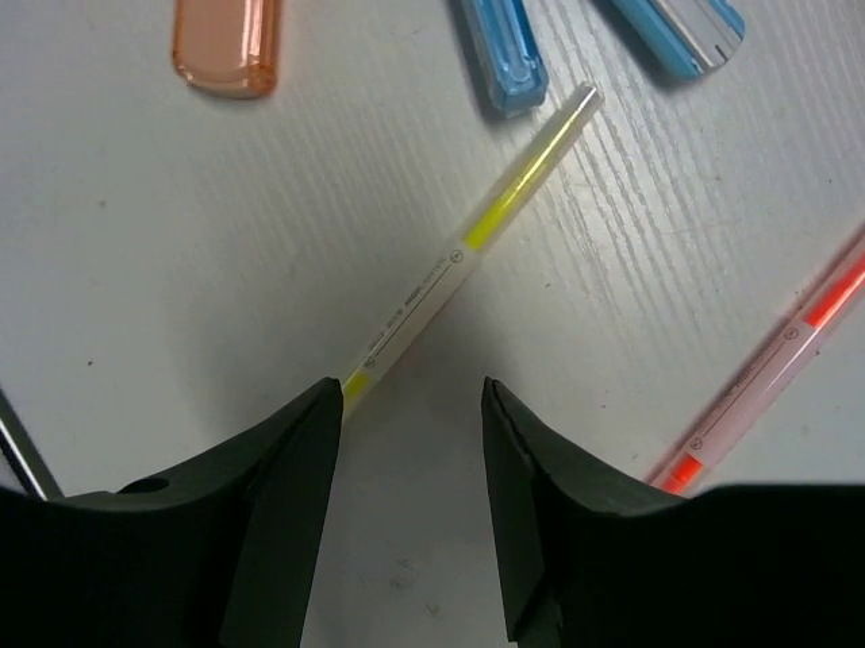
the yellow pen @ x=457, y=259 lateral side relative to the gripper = right
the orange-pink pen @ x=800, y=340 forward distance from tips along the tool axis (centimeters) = 1.0
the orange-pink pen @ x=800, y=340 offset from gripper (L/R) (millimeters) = 110 to the right
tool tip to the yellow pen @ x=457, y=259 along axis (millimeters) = 33
